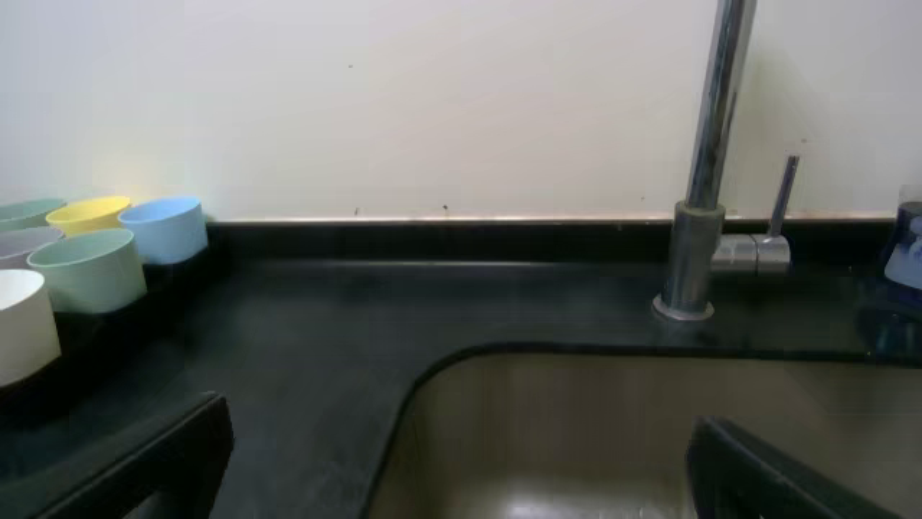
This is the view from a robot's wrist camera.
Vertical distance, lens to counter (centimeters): 23.6
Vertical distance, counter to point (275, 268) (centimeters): 0.0
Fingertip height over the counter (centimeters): 16.3
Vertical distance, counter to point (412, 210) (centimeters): 5.5
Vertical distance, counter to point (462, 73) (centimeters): 19.2
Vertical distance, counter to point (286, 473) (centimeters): 0.0
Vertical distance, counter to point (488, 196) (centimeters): 7.0
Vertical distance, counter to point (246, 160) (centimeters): 11.6
